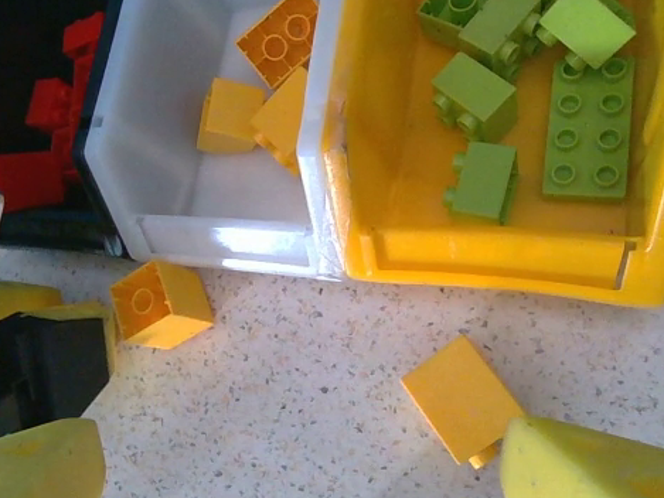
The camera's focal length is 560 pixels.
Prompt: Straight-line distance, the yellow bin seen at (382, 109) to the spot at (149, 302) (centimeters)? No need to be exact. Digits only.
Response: 14

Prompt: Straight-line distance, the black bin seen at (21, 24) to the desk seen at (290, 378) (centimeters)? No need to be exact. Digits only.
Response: 28

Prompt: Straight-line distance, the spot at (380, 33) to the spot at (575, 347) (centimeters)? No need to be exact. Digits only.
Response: 15

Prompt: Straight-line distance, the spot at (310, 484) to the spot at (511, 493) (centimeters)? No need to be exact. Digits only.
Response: 18

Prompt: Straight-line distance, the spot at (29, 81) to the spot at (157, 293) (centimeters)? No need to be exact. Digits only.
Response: 19

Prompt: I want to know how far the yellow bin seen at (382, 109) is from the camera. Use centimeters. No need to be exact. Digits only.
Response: 25

